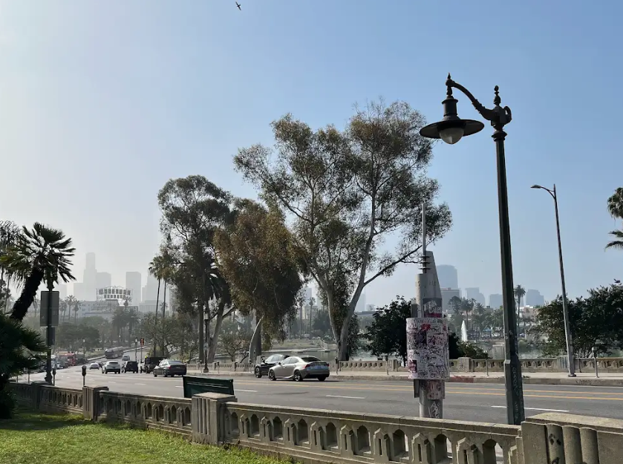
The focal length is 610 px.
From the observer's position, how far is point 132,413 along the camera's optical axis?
1360cm

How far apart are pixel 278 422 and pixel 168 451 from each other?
2.14 meters

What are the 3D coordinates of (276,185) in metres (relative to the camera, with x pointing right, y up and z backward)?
(-2.41, 3.21, -42.26)

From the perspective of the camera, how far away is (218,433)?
10.0 m

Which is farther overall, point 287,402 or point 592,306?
point 592,306

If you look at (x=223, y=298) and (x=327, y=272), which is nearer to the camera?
(x=327, y=272)

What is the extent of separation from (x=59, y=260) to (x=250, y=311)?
3282 cm

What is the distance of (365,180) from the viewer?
41007mm

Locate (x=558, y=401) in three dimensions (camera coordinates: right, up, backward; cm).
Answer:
(653, -448, -1632)

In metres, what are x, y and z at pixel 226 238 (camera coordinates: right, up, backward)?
(-6.93, -0.55, -49.94)

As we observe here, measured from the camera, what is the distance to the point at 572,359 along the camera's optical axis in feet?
90.1

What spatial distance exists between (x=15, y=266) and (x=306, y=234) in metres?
22.8

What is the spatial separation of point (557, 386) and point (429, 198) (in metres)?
19.9

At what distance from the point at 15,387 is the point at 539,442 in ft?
67.3

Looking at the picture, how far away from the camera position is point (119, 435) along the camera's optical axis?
11.9m

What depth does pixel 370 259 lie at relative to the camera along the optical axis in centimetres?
4203

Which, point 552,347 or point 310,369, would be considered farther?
point 552,347

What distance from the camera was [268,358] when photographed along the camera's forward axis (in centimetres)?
3905

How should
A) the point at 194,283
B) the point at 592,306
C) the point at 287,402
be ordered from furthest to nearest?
the point at 194,283
the point at 592,306
the point at 287,402

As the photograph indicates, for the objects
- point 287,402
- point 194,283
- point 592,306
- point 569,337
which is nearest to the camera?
point 287,402

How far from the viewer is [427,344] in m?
10.2

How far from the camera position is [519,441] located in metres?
5.76

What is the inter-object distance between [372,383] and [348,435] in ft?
67.5
